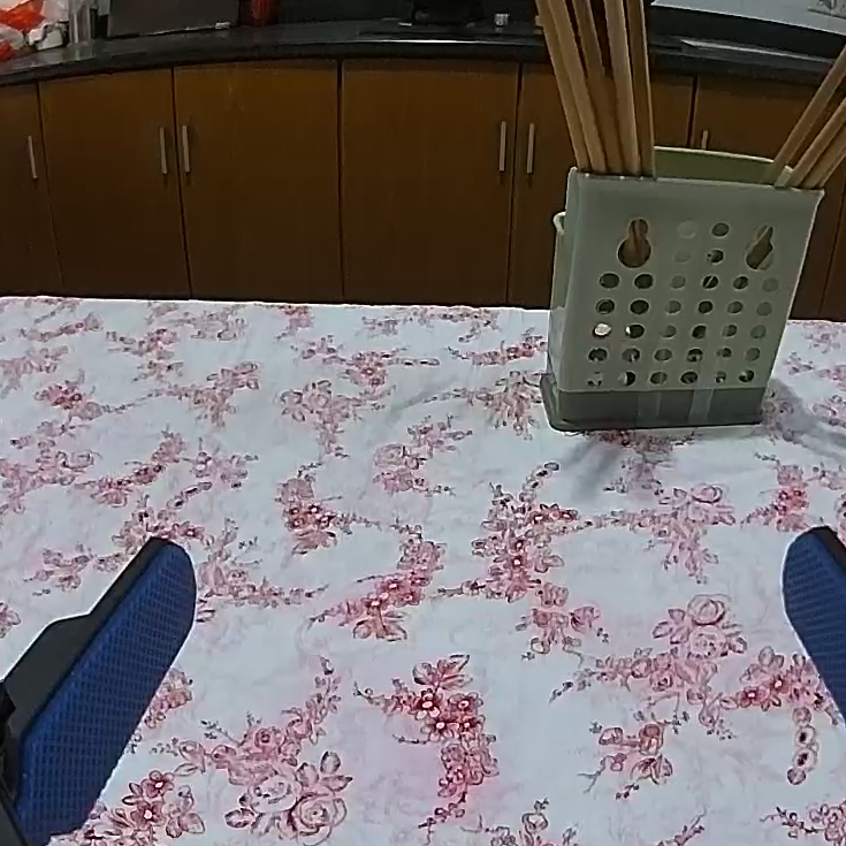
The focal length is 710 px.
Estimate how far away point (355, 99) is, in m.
1.427
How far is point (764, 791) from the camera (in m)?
0.190
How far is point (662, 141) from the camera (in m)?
1.484
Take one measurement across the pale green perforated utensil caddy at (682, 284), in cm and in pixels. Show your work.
True size ≈ 15.5 cm
Endpoints: (672, 426), (693, 150)
Apparent size = √((693 − 672)² + (426 − 150)²) = 277 px
